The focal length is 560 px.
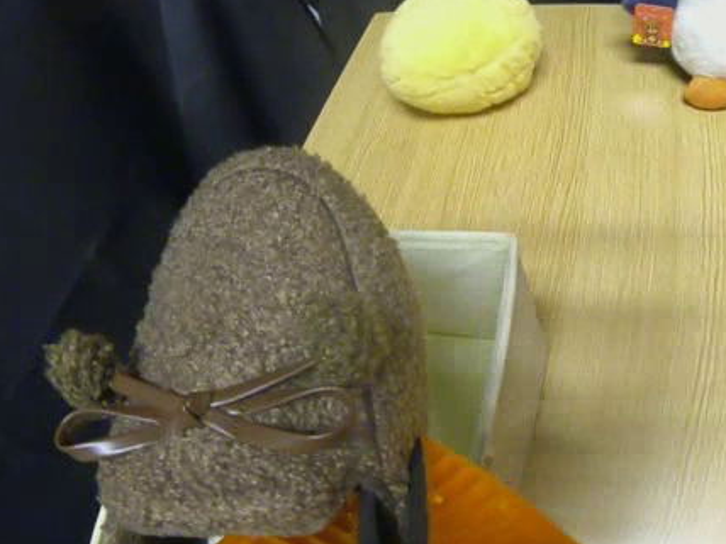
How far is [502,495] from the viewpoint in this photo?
11.6 cm

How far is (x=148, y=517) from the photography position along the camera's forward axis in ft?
0.366

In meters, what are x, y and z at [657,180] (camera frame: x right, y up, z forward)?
(0.255, 0.087, 0.429)

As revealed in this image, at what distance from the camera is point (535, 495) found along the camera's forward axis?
0.353 metres

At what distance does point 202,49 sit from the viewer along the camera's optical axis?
0.810 metres

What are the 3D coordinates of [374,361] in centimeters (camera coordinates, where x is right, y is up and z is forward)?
(0.3, -2.5, 13.4)

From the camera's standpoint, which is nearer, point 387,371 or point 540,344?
point 387,371

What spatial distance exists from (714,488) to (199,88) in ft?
3.008

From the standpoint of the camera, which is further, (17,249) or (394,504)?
(17,249)

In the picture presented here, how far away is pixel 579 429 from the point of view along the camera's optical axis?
1.198ft

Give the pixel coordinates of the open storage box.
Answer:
(496, 333)

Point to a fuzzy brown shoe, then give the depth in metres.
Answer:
(277, 333), 0.136 metres

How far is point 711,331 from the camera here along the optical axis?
14.01 inches

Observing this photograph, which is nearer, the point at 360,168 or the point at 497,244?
the point at 497,244

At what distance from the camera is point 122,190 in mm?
793

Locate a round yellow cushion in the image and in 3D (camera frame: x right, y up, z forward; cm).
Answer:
(460, 46), at (9.0, 24.0, 47.3)

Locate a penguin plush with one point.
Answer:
(718, 4)

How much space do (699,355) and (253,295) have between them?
1.153 feet

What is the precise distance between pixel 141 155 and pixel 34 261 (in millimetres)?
264

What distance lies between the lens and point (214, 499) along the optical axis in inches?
4.33

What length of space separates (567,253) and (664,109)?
20.2 cm
